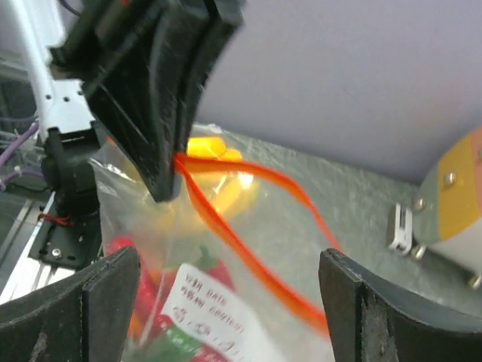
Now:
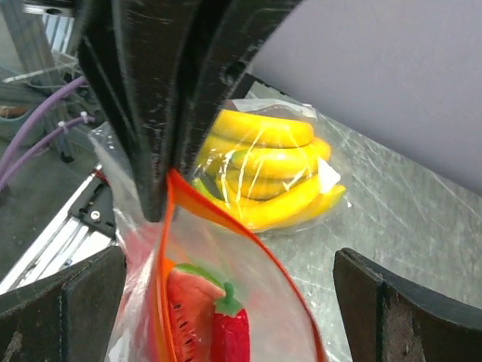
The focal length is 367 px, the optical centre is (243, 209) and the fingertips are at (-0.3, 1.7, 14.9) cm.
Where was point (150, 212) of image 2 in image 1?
[165, 188]
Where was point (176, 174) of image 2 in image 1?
[181, 155]
